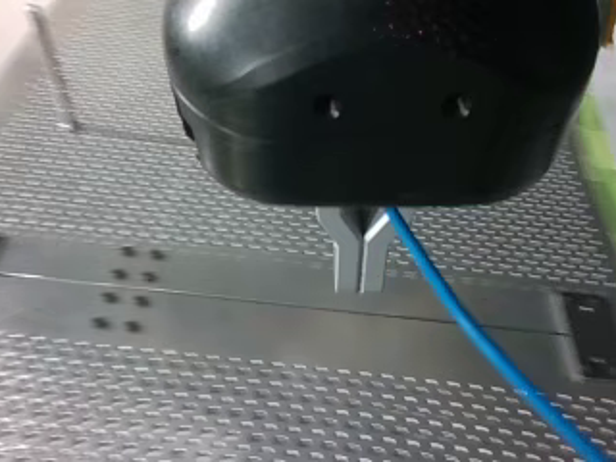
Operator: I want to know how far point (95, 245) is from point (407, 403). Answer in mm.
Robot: Roughly 356 mm.
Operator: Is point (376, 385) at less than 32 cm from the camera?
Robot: nope
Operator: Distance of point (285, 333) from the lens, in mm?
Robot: The camera is 555 mm from point (285, 333).
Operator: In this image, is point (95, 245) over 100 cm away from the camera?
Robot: nope
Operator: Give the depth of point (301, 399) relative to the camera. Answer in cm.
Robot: 51.0 cm or so.
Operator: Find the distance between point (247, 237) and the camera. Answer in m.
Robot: 0.637 m, roughly.
